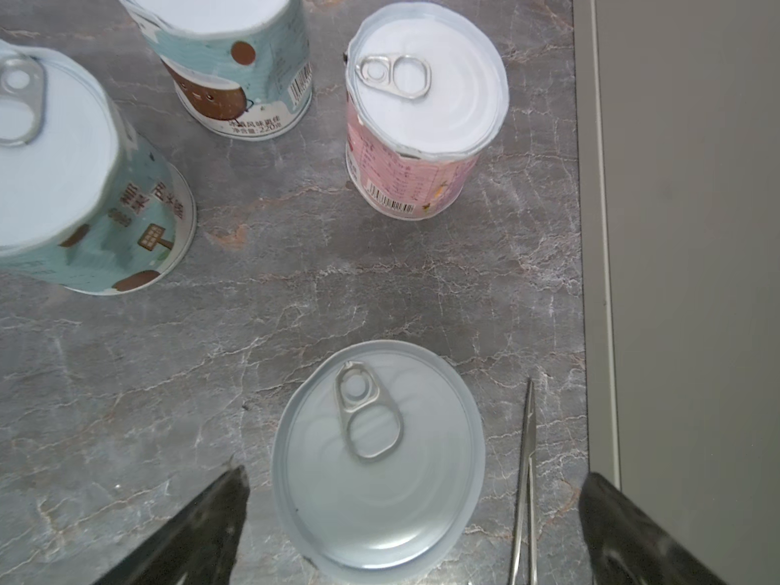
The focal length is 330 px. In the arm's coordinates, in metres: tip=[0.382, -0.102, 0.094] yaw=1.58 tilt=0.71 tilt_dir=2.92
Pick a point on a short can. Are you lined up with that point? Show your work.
Short can: at (378, 466)
Where the gripper would land if lowered vertically: (395, 465)
Gap right in the picture ≈ -0.006 m
Gap up in the picture ≈ -0.001 m
Picture right, in the arm's axes = (cos(yaw), sin(yaw)) = (cos(1.58), sin(1.58)) = (-0.009, 1.000)
Picture up, in the arm's axes = (-sin(yaw), cos(yaw)) = (-1.000, -0.009)
Move = gap right · picture right + gap up · picture up = -0.006 · (-0.009, 1.000) + (-0.001) · (-1.000, -0.009) = (0.001, -0.006) m
Target = tip + move = (0.382, -0.102) + (0.001, -0.006) = (0.383, -0.108) m
Length of the move = √(0.001² + (-0.006)²) = 0.006 m
Lined up (within 0.02 m)? 0.006 < 0.02, so yes
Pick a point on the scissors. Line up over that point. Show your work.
Scissors: at (526, 466)
Where the gripper would land if lowered vertically: (395, 465)
Gap right in the picture ≈ 0.084 m
Gap up in the picture ≈ -0.018 m
Picture right, in the arm's axes = (cos(yaw), sin(yaw)) = (cos(1.58), sin(1.58)) = (-0.009, 1.000)
Picture up, in the arm's axes = (-sin(yaw), cos(yaw)) = (-1.000, -0.009)
Move = gap right · picture right + gap up · picture up = 0.084 · (-0.009, 1.000) + (-0.018) · (-1.000, -0.009) = (0.017, 0.084) m
Target = tip + move = (0.382, -0.102) + (0.017, 0.084) = (0.399, -0.018) m
Length of the move = √(0.017² + 0.084²) = 0.086 m
Lined up before the move (within 0.02 m)? 0.086 ≥ 0.02, so no
